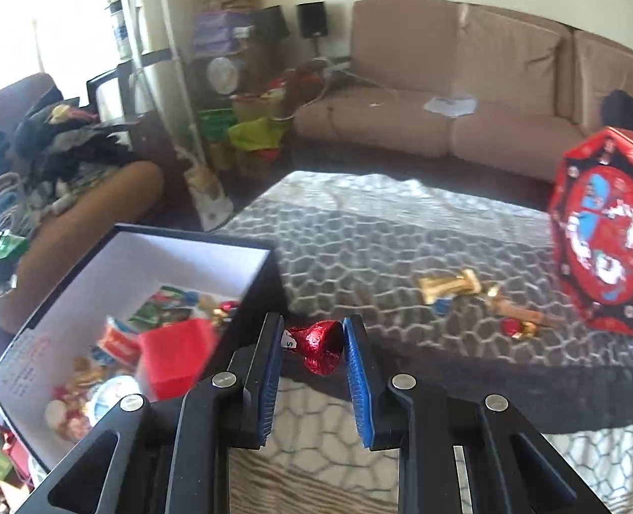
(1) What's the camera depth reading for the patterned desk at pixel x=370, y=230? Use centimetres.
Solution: about 52.6 centimetres
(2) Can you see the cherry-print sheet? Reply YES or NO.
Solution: NO
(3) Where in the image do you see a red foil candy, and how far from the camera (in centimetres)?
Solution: x=317, y=346, 11.7 centimetres
